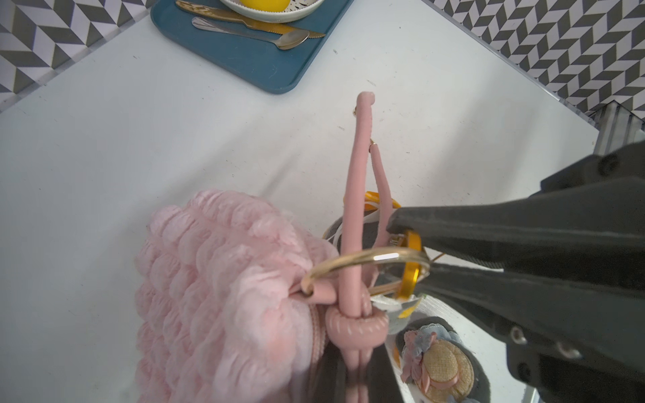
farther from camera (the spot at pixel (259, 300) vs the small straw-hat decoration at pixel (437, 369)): The small straw-hat decoration at pixel (437, 369)
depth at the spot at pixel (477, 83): 40.2 cm
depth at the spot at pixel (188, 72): 31.8 cm
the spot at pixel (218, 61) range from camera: 32.4 cm
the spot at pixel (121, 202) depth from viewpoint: 26.3 cm
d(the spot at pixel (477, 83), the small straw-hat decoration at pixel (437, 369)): 43.3 cm
